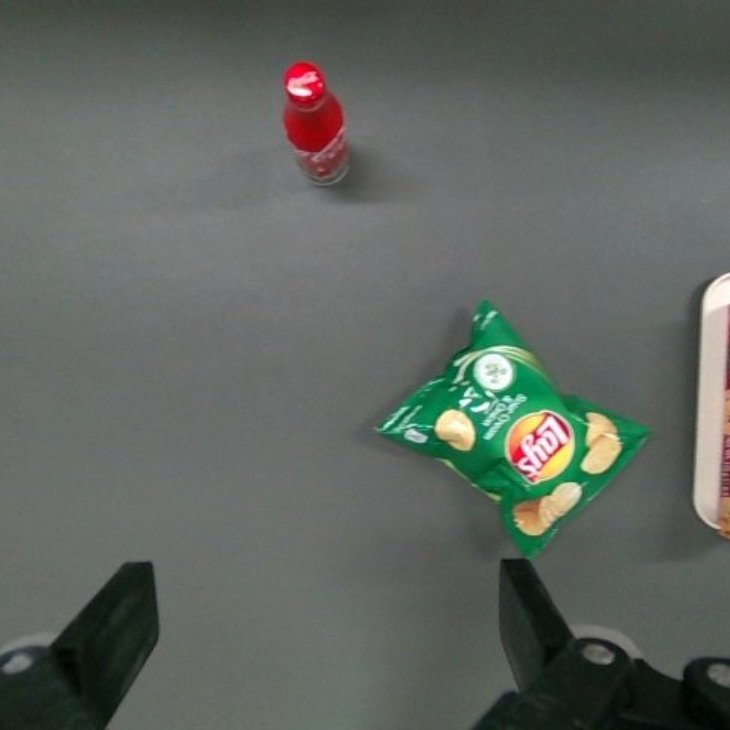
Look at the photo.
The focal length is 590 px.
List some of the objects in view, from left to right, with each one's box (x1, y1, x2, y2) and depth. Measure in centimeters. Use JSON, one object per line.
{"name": "red bottle", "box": [283, 62, 348, 186], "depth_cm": 44.5}
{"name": "green chip bag", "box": [377, 301, 649, 558], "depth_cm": 53.3}

